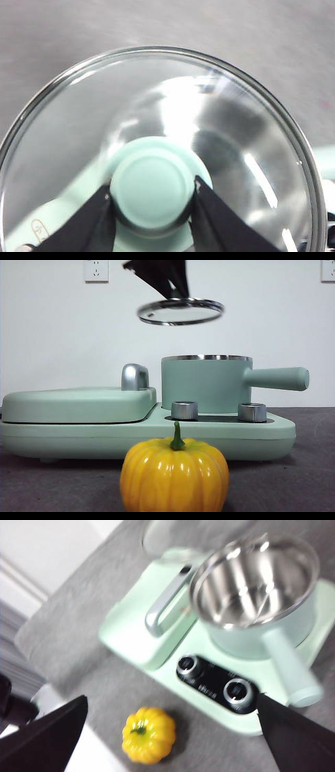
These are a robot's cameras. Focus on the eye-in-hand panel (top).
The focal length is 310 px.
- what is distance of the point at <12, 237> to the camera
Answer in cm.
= 14.7
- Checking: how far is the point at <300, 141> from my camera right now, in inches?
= 6.2
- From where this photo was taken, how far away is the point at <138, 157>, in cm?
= 11.2
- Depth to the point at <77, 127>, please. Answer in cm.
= 15.7
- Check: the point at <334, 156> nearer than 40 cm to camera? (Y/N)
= Y
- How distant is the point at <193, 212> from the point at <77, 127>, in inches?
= 3.1
